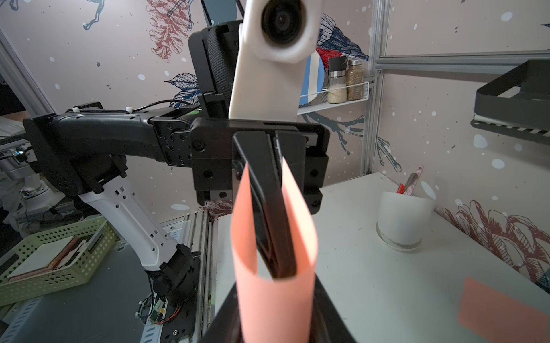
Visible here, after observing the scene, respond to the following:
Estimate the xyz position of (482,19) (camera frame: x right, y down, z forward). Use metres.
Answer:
(0.456, -0.310, 0.426)

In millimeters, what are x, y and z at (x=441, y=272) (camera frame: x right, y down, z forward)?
(401, 233, 467)

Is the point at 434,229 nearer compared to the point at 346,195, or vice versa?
the point at 434,229

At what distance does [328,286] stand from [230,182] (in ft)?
1.495

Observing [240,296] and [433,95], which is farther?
[433,95]

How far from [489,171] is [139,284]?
0.977m

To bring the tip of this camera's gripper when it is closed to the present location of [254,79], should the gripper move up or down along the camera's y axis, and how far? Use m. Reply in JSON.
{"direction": "up", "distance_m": 0.107}

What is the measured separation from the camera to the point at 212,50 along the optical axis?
0.594 feet

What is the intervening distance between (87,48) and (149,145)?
0.496 m

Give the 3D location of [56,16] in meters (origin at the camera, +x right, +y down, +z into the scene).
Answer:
(-0.526, -0.342, 0.462)

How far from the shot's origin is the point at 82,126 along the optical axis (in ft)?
0.857

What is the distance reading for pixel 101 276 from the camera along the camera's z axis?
58.9 centimetres

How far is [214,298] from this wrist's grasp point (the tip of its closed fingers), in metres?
0.503

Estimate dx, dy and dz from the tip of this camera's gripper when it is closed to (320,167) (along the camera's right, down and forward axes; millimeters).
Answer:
(37, -52, 66)

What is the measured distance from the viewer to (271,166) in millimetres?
103

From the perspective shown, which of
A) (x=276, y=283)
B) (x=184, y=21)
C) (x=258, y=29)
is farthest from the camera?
(x=184, y=21)

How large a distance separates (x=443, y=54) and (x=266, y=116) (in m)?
0.620

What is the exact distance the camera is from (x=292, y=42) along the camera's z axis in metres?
0.107

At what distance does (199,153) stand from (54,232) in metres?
0.982

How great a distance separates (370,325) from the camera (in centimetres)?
40.0

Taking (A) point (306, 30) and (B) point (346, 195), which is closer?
(A) point (306, 30)

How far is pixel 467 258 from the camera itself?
48.6cm

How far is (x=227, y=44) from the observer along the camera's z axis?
17.5cm

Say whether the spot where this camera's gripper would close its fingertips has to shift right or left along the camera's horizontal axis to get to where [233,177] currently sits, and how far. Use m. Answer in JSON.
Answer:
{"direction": "left", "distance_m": 0.030}

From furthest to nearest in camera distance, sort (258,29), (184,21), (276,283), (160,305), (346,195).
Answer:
(346,195)
(184,21)
(160,305)
(258,29)
(276,283)

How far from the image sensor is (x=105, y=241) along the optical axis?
0.669 m

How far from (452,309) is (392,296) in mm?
110
